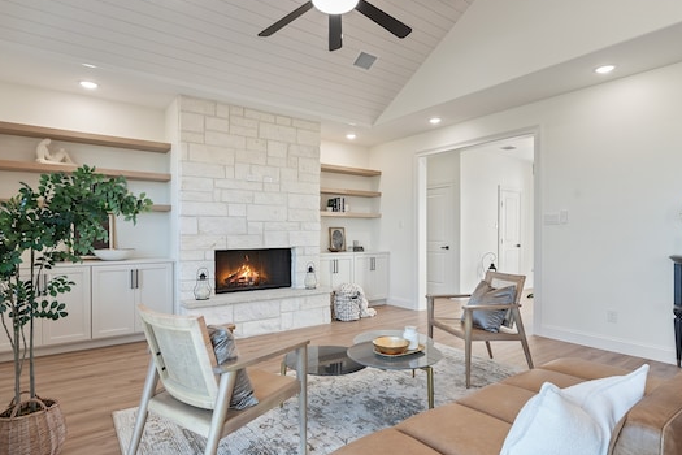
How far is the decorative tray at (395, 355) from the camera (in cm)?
254.9
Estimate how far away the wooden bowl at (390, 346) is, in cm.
253.7
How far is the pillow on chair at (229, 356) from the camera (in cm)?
178.2
